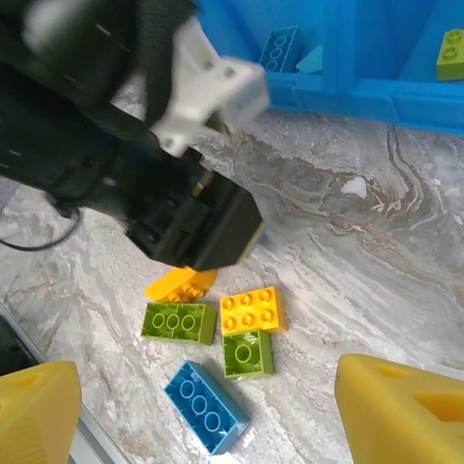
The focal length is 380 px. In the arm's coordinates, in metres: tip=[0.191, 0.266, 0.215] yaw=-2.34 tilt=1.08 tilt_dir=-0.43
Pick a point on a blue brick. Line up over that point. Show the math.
Blue brick: at (217, 420)
Spot straight below the gripper: (373, 423)
Gap right in the picture ~ -0.107 m
Gap up in the picture ~ 0.007 m
Picture right, in the arm's axes = (cos(yaw), sin(yaw)) = (cos(-2.34), sin(-2.34)) = (-0.696, -0.718)
Picture up, in the arm's axes = (-sin(yaw), cos(yaw)) = (0.718, -0.696)
Move = gap right * picture right + gap up * picture up = -0.107 * (-0.696, -0.718) + 0.007 * (0.718, -0.696) = (0.079, 0.072) m
Goal = tip + move = (0.191, 0.266) + (0.079, 0.072) = (0.270, 0.338) m
Distance to move = sqrt(0.079**2 + 0.072**2) = 0.107 m
Lined up before moving (within 0.02 m)? 0.107 >= 0.02, so no
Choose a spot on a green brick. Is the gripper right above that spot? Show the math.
Green brick: at (188, 323)
Spot straight below the gripper: (373, 423)
Gap right in the picture ~ -0.128 m
Gap up in the picture ~ 0.083 m
Picture right, in the arm's axes = (cos(yaw), sin(yaw)) = (cos(-2.34), sin(-2.34)) = (-0.696, -0.718)
Picture up, in the arm's axes = (-sin(yaw), cos(yaw)) = (0.718, -0.696)
Move = gap right * picture right + gap up * picture up = -0.128 * (-0.696, -0.718) + 0.083 * (0.718, -0.696) = (0.149, 0.034) m
Goal = tip + move = (0.191, 0.266) + (0.149, 0.034) = (0.340, 0.300) m
Distance to move = sqrt(0.149**2 + 0.034**2) = 0.153 m
Lined up (within 0.02 m)? 0.153 >= 0.02, so no
